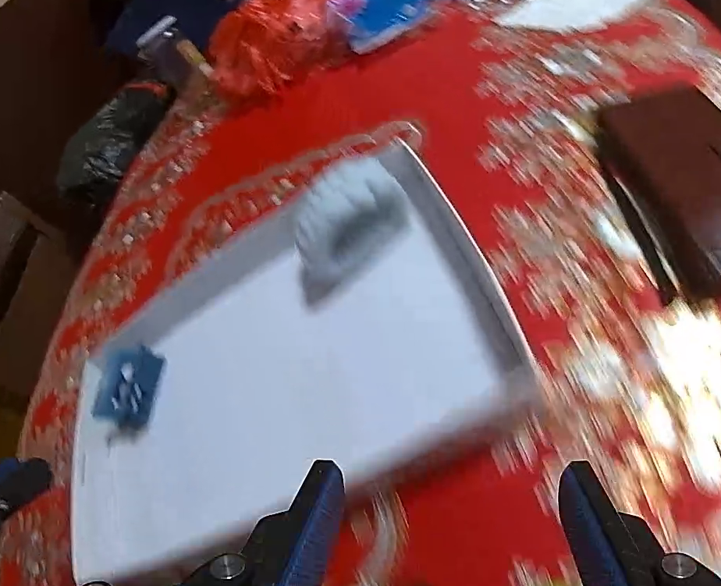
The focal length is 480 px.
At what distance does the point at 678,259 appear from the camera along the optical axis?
207mm

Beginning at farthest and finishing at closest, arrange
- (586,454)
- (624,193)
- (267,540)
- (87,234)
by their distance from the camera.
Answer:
(87,234)
(624,193)
(586,454)
(267,540)

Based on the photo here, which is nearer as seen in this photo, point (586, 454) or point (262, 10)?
point (586, 454)

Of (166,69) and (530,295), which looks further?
(166,69)

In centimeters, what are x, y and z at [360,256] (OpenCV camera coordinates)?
(-0.1, -2.3, 30.6)

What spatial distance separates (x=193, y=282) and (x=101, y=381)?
0.139 meters

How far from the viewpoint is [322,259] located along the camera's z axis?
11.71 inches

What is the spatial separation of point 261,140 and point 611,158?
1.303ft

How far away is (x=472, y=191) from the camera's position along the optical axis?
0.314 metres

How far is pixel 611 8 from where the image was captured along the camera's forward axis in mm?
393

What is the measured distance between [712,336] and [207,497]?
299 millimetres

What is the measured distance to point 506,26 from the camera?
45.2 centimetres

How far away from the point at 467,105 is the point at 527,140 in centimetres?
8.5

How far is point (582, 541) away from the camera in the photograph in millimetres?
84

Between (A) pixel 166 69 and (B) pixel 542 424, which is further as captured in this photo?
(A) pixel 166 69

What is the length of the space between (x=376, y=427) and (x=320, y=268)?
109 mm

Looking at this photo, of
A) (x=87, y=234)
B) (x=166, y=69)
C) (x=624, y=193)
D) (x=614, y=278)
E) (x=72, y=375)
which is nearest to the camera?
(x=614, y=278)

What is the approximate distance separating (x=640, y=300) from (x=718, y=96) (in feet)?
0.658

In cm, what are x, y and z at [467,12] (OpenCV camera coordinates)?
(11.5, -35.5, 51.8)

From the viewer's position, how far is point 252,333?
0.336 meters

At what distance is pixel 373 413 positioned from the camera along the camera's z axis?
9.80 inches

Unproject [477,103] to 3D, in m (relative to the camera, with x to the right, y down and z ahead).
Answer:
(0.093, -0.163, 0.377)

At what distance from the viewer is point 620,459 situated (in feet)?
0.570
